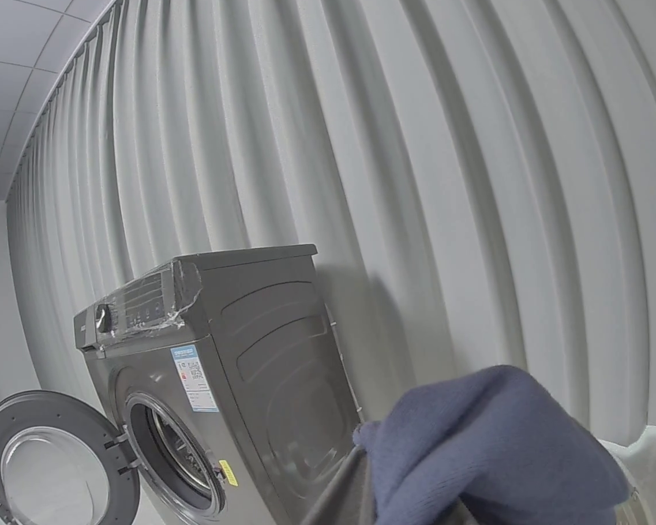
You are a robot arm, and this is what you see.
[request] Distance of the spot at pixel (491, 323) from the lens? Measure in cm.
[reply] 70.3 centimetres
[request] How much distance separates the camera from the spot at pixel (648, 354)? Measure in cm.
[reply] 51.6 centimetres
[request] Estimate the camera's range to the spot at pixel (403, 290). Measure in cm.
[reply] 80.6 centimetres
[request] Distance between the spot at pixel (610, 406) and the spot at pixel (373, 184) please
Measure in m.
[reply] 0.964 metres
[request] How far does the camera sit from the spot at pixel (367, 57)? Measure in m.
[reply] 0.851 metres
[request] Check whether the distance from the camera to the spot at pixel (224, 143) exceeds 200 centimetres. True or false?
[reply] false
